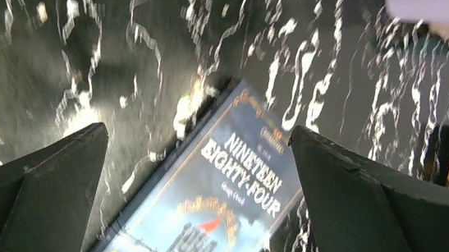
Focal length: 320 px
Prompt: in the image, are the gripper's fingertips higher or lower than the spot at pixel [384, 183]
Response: higher

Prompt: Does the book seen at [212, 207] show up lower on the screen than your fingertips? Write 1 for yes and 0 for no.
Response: 1

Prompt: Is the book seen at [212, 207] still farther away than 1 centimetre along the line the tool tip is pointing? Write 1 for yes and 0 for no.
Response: 1

